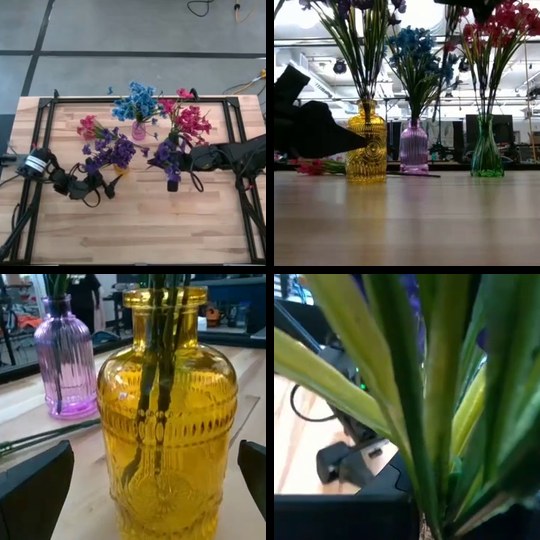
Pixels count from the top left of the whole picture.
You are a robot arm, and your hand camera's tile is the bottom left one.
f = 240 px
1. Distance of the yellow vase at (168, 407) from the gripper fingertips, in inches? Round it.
1 inch away.
